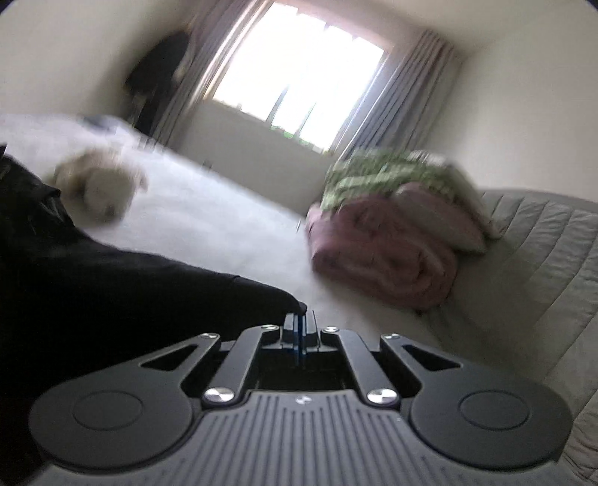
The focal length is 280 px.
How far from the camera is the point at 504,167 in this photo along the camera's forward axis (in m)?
1.095

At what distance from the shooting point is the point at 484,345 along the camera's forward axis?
24.45 inches

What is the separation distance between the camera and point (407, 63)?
6.641ft

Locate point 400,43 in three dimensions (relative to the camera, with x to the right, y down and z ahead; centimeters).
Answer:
(96.8, -199.5, 202.9)

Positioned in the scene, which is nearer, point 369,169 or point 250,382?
point 250,382

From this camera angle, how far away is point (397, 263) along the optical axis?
90.2 centimetres

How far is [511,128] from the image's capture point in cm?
110.7

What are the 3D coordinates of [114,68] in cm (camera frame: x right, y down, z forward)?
(-155.4, -150.0, 154.6)

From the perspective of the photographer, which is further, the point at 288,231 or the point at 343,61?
the point at 343,61

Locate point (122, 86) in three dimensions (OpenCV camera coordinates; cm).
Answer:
(-160.3, -145.0, 179.5)

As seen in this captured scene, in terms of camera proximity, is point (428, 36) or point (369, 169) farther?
point (428, 36)

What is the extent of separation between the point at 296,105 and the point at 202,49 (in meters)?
1.090

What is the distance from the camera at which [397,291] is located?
0.892 meters

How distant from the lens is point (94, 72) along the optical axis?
4.505 ft

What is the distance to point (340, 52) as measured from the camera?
2.216m

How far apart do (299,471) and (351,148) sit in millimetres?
2403

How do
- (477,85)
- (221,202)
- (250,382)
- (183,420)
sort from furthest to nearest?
(477,85), (221,202), (250,382), (183,420)

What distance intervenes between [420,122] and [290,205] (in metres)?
1.453

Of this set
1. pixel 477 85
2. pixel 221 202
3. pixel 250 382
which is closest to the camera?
pixel 250 382

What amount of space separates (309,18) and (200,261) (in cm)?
284.3

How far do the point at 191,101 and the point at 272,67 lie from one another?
0.849m

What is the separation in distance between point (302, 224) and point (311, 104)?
1548 mm

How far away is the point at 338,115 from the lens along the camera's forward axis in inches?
95.24
